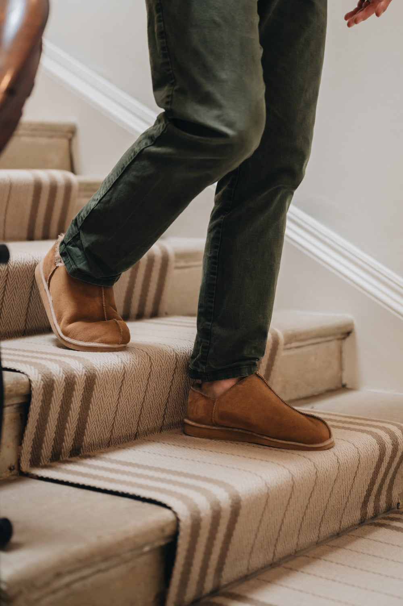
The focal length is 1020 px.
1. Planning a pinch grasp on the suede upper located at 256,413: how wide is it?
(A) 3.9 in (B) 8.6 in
(A)
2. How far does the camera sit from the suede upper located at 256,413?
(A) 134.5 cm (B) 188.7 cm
(B)
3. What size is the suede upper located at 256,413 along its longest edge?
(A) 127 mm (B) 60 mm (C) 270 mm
(C)
